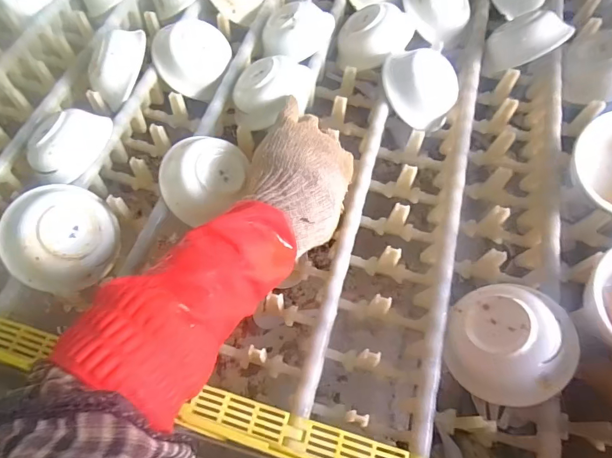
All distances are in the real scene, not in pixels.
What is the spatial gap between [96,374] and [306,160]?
250mm

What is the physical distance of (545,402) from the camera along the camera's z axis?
361 millimetres

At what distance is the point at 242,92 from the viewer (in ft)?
1.707

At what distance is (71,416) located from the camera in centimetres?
21.0

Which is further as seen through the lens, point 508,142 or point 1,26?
point 1,26

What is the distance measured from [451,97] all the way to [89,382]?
1.663ft

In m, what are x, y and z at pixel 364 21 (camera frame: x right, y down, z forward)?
(0.077, -0.281, 0.558)

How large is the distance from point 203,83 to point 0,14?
0.353 m

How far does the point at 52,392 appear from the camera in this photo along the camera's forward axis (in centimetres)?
21.6

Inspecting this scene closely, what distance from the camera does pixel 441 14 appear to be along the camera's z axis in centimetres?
57.7

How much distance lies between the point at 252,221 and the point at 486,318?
23.1cm

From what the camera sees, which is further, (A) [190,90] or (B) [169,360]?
(A) [190,90]

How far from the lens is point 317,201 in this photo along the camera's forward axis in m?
0.385

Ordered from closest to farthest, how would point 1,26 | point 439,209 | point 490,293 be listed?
point 490,293 → point 439,209 → point 1,26

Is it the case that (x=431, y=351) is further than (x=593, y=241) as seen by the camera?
No

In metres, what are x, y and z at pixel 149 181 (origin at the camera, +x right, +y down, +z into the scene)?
(-0.193, -0.058, 0.500)

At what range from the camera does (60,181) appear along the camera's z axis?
45.9 cm

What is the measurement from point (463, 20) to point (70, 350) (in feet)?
2.123

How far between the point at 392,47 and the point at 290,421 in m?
0.475

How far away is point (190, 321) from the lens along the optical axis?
11.17 inches

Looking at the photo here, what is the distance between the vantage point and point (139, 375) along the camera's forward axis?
249 mm

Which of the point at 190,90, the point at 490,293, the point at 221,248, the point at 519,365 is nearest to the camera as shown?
the point at 221,248

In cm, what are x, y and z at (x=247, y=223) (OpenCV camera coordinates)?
(-5.0, -0.5, 34.8)
